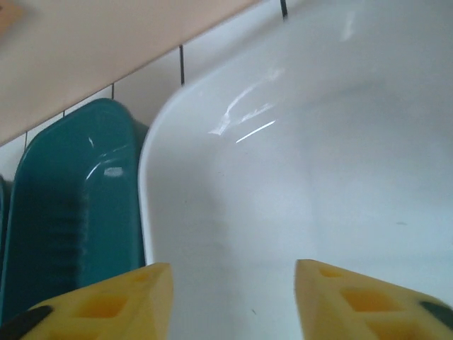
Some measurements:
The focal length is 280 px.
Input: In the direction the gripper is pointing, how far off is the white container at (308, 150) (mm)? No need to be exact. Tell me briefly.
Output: Approximately 96 millimetres.
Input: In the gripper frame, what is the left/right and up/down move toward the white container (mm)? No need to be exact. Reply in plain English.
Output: 50 millimetres to the right and 6 millimetres up, then it's aligned.
